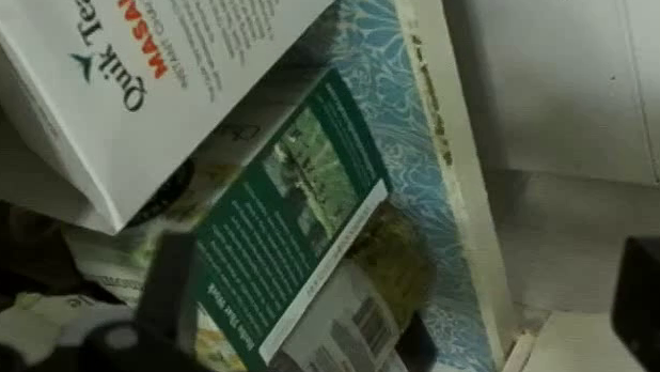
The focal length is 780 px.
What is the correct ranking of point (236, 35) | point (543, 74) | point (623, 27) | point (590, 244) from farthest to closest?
1. point (590, 244)
2. point (543, 74)
3. point (623, 27)
4. point (236, 35)

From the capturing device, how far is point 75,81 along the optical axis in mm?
198

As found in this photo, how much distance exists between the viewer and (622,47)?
368mm

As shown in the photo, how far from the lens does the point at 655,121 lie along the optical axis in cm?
38.8

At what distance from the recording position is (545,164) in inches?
17.40

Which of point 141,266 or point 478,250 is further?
point 478,250

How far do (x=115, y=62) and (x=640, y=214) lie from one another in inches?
15.10

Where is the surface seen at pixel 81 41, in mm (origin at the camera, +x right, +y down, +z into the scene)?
(-64, -38, 198)

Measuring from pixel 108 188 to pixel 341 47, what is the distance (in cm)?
13.0

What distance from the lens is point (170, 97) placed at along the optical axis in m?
0.226

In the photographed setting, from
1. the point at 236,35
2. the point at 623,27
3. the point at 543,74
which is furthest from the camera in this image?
the point at 543,74

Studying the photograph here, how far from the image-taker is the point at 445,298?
0.401 m

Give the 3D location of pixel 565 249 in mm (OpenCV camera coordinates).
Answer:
(142, 39, 496)

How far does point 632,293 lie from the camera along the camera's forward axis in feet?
0.528

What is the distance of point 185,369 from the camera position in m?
0.105

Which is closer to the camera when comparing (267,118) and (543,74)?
(267,118)

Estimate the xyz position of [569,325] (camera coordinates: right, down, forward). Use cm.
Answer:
(12.0, 7.0, 41.0)

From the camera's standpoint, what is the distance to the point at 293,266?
1.023ft

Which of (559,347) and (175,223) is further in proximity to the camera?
(559,347)

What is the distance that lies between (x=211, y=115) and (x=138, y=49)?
3.8 cm

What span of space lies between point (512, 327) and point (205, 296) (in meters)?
0.199

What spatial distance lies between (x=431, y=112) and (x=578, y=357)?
0.526 ft
